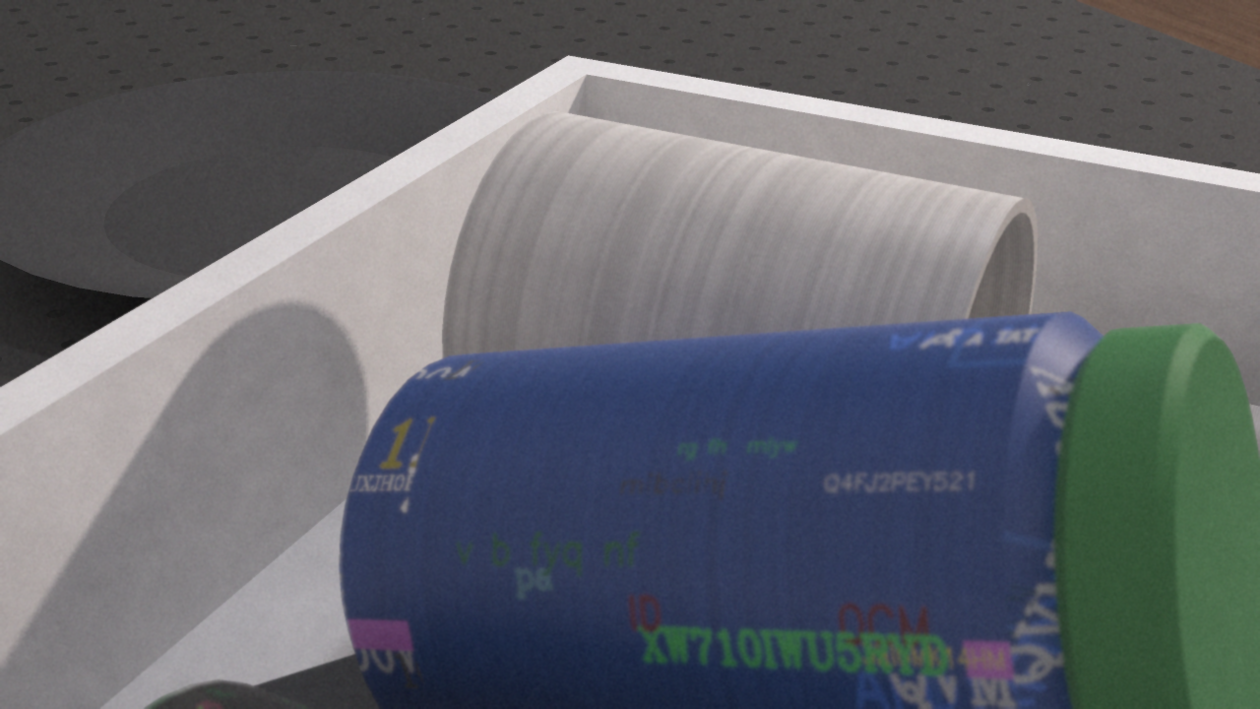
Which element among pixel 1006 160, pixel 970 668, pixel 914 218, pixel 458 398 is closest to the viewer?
pixel 970 668

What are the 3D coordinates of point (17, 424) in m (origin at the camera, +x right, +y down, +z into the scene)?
(-0.111, 0.013, 0.295)

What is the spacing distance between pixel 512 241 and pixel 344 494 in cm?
9.7

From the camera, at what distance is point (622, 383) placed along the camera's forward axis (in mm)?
250

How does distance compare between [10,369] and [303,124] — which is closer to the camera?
[10,369]

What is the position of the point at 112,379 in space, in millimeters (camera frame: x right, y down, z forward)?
(-101, 5, 316)

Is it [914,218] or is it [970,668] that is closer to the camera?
[970,668]

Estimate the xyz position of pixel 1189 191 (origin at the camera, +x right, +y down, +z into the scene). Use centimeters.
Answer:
(14.2, -4.1, 41.1)

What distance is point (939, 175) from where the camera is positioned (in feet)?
1.441

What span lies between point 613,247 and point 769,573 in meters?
0.126

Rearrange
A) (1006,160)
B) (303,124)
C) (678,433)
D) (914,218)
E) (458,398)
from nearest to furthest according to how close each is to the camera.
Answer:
1. (678,433)
2. (458,398)
3. (914,218)
4. (1006,160)
5. (303,124)

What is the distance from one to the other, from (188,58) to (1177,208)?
46.1 cm

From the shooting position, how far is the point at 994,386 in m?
0.216

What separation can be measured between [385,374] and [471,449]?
16.0 cm

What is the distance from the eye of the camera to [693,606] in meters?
0.227

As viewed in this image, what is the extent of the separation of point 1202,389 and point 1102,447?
2.1 cm

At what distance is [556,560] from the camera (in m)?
0.239

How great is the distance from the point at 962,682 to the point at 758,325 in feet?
0.399

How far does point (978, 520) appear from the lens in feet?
0.679

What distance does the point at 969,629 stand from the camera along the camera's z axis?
20.7 centimetres

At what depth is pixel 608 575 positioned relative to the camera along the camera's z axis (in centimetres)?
23.4

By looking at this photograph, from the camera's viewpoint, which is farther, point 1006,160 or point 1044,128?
point 1044,128

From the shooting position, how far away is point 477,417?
0.847 feet
